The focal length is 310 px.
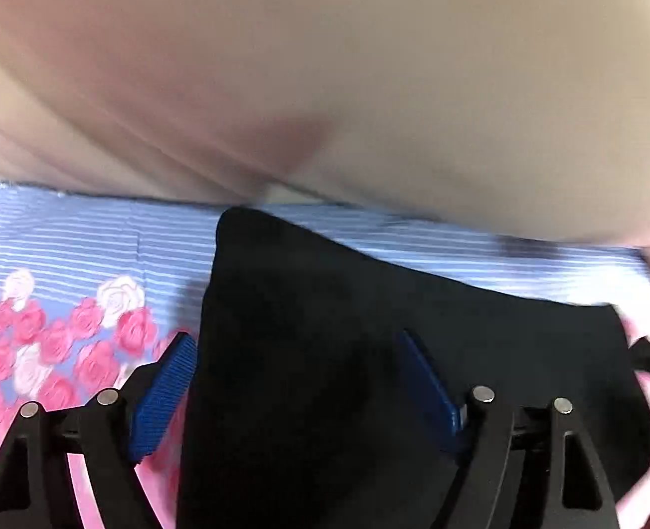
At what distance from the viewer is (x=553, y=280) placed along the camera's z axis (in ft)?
0.84

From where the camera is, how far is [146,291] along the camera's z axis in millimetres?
164

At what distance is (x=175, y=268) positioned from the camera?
0.18 m

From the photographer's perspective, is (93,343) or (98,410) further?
(93,343)

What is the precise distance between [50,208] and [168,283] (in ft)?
0.50

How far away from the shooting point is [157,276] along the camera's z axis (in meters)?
0.17

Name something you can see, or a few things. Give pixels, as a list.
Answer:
- black pants (346, 375)

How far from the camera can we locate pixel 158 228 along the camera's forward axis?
0.19m

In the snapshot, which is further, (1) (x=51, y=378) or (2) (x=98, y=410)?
(1) (x=51, y=378)

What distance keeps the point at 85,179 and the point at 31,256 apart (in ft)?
0.25

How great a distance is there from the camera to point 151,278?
169 millimetres

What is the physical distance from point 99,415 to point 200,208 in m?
0.17

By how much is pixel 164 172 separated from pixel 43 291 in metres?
0.12

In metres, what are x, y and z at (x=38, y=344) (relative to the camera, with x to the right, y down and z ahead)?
(-0.178, 0.055, 0.124)

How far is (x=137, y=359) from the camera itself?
0.14 meters

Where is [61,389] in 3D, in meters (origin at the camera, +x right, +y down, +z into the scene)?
(-0.148, 0.076, 0.116)

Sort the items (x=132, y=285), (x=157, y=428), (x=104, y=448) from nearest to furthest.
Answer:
(x=104, y=448) < (x=157, y=428) < (x=132, y=285)

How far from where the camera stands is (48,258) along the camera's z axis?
0.16 metres
